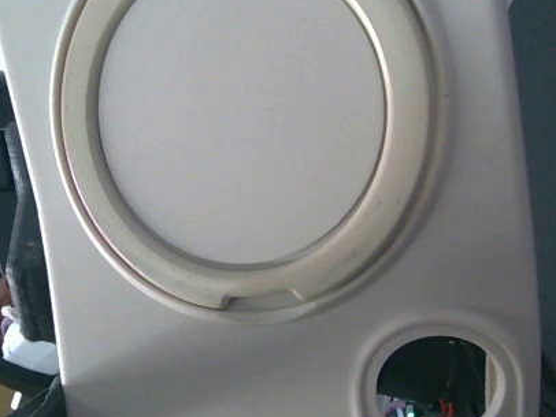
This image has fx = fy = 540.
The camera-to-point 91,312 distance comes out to 8.0 cm.
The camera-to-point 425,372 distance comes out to 39.1 cm.
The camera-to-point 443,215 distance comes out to 7.4 cm.
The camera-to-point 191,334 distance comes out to 7.8 cm.
